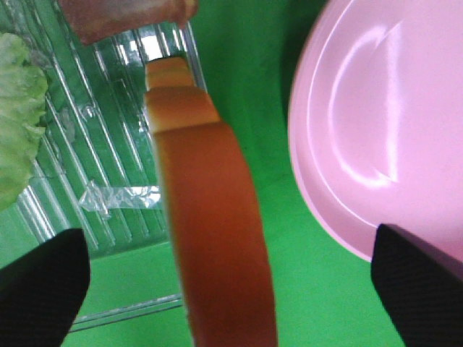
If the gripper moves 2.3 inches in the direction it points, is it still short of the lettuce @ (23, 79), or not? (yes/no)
Yes

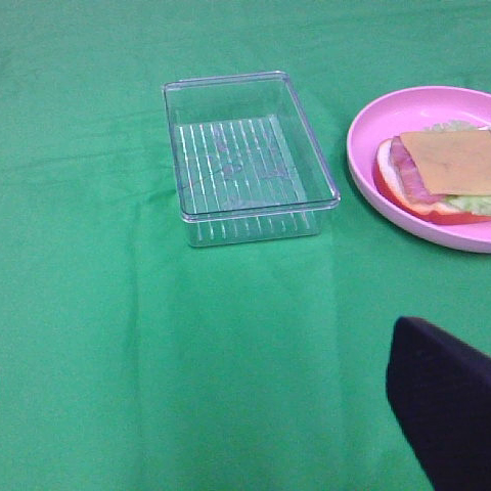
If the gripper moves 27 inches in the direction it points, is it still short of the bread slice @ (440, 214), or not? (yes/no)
No

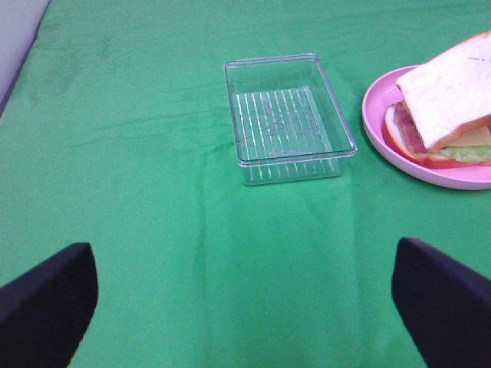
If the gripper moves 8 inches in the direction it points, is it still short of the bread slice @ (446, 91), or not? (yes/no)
Yes

